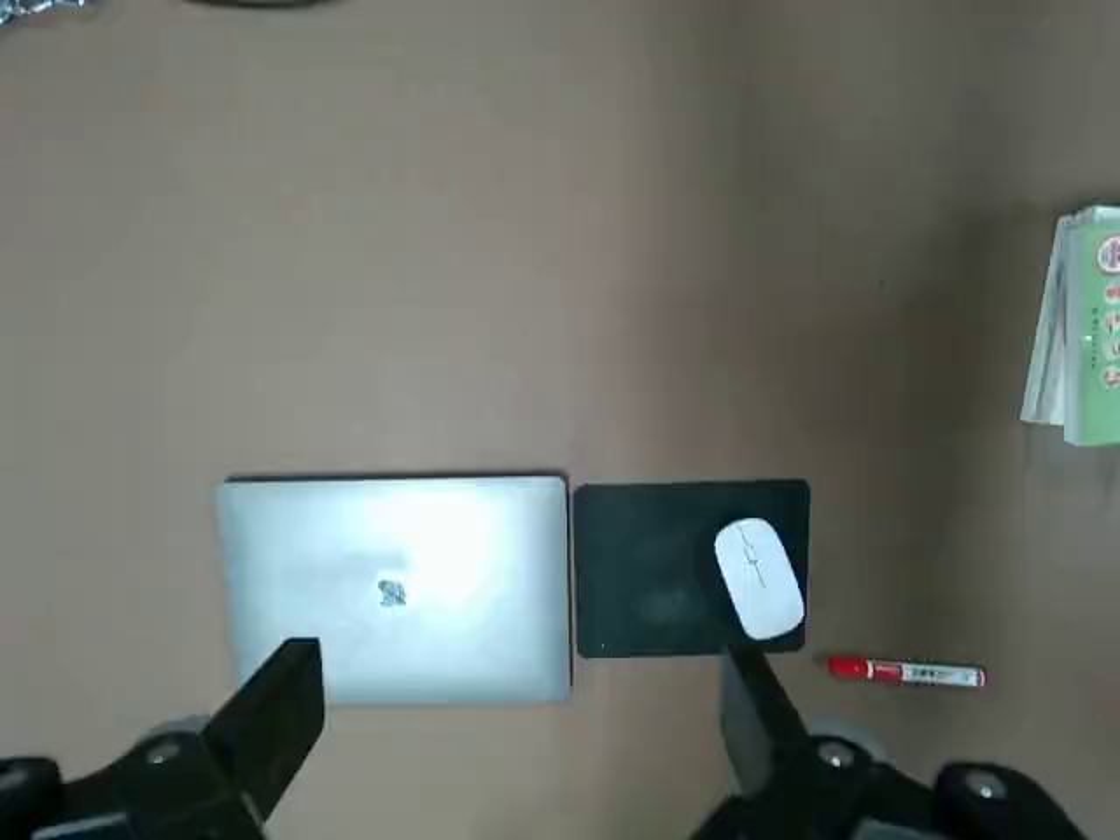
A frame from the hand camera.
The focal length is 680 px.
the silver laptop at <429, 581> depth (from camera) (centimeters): 60
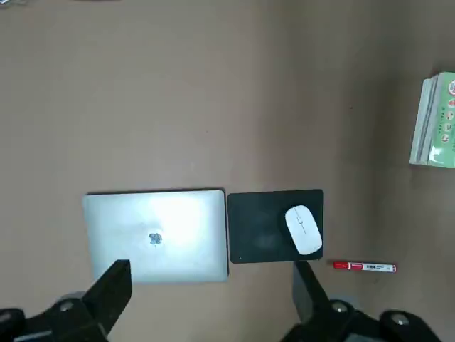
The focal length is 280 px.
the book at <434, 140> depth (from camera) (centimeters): 53
